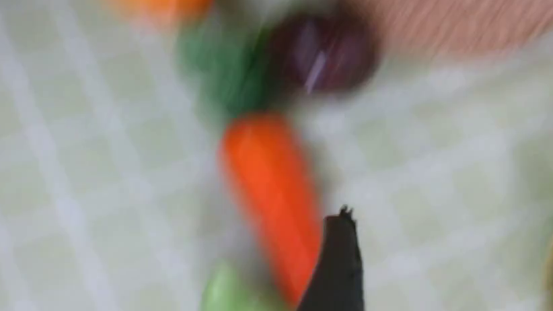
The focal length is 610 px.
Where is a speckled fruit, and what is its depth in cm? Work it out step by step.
Location: (322, 46)
Opposite edges: (269, 54), (377, 49)
Size in the image = √((377 − 269)² + (54 − 49)²) = 108 px
True size ≈ 5.6 cm
Distance from the camera = focal length × true size ÷ size in the image = 610 × 5.6 ÷ 108 = 31.6 cm
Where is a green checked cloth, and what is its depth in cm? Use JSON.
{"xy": [35, 225], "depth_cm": 34.1}
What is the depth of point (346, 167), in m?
0.35
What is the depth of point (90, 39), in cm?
36.8
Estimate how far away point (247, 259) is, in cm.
33.7
